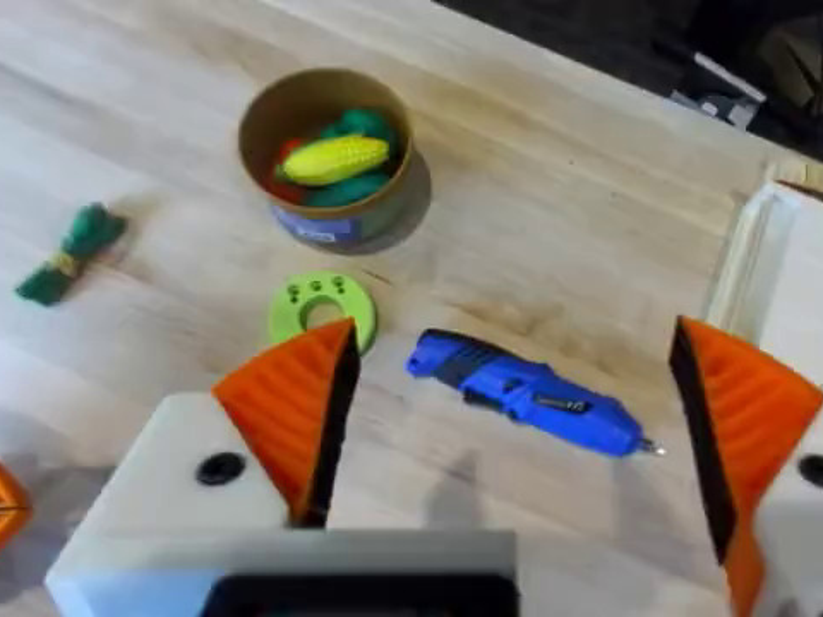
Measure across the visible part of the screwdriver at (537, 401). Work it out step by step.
Physical size ≈ 4.8 cm
Edges: (529, 423), (550, 369)
Size in the image = √((550 - 529)² + (423 - 369)²) = 58 px
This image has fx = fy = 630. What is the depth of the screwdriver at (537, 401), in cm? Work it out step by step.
Depth = focal length × physical size / size in the image = 630 × 4.8 / 58 = 52.1 cm
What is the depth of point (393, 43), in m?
0.67
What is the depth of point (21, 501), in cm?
34.0
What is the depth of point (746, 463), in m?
0.13
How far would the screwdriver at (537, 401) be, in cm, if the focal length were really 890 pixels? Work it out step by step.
Depth = focal length × physical size / size in the image = 890 × 4.8 / 58 = 73.7 cm
